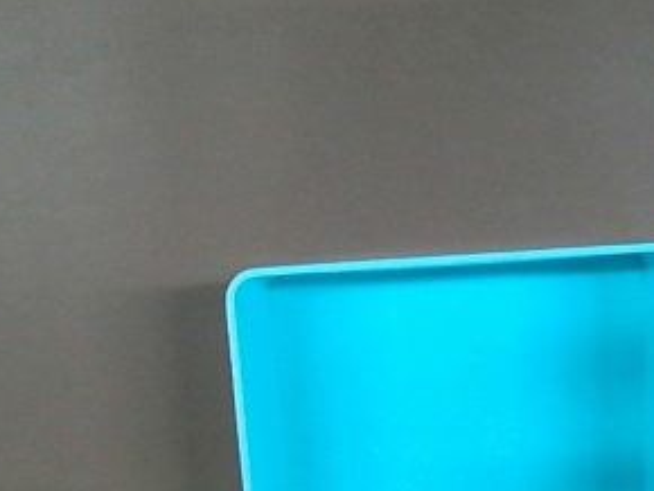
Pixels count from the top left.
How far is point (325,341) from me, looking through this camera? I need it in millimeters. 509
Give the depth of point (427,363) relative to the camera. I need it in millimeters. 509
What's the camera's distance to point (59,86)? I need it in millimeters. 510
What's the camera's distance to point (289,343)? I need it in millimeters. 509
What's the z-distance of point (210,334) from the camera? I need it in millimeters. 513
